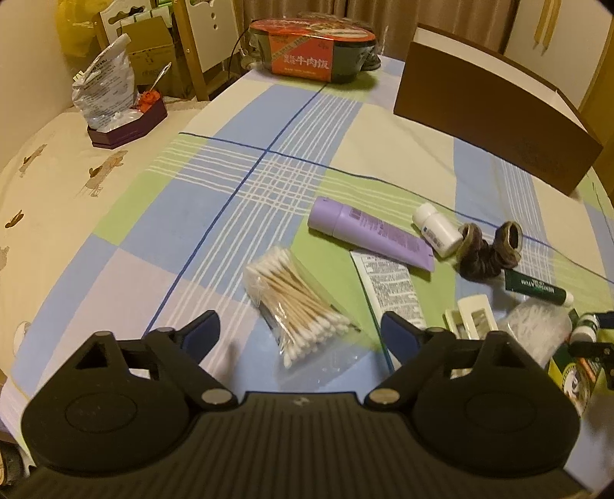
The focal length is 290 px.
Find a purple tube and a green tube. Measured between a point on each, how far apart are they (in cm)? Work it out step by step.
Purple tube: pixel (344, 222), depth ≈ 22.2 cm
Green tube: pixel (519, 283), depth ≈ 18.0 cm
Offset across the image ≈ 15.0 cm
Depth offset = 22.2 - 18.0 = 4.2 cm
Straight-line distance = √(offset across the image² + depth offset²) = √(15.0² + 4.2²) = 15.6 cm
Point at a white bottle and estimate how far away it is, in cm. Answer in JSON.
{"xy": [436, 227], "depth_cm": 22.9}
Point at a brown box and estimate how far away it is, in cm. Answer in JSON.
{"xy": [461, 89], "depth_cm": 29.6}
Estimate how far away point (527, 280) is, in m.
0.180
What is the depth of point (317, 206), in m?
0.226
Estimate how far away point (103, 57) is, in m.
0.624
